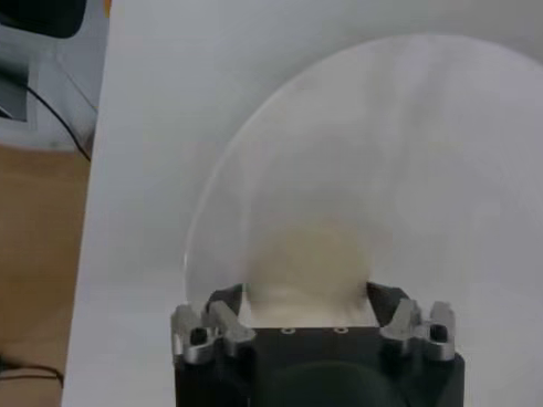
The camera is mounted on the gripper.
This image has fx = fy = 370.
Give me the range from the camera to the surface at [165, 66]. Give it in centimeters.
23.8 cm
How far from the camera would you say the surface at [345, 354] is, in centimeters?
14.2 cm
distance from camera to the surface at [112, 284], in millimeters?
243 mm
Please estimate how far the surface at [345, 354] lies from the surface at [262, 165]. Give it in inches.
4.9 in
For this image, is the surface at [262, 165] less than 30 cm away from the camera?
Yes
